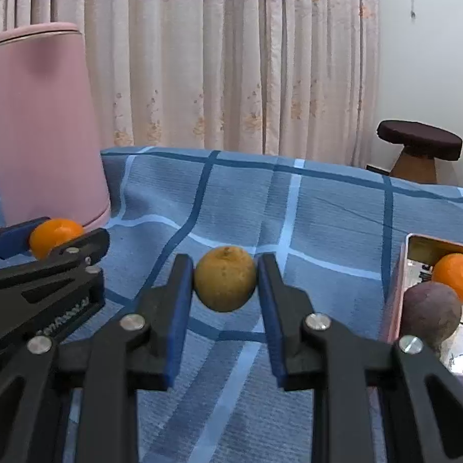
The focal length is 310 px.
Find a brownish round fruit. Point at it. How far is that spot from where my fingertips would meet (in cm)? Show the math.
Where the fingertips would meet: at (224, 271), depth ≈ 12.9 cm
Brownish round fruit: at (224, 279), depth ≈ 10.9 cm
Ahead = object depth − fingertip depth = 10.9 − 12.9 = -2.0 cm
Right of the fingertips ≈ 0.0 cm
Down from the fingertips ≈ -0.3 cm
Total distance = √(ahead² + right² + down²) = √((-2.0)² + 0.0² + (-0.3)²) = 2.0 cm
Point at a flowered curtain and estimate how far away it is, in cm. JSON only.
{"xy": [180, 17], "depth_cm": 108.2}
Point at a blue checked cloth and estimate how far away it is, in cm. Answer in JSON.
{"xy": [332, 204], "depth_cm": 30.7}
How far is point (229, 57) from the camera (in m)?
1.31
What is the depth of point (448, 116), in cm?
187.9
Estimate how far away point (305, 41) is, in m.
1.54
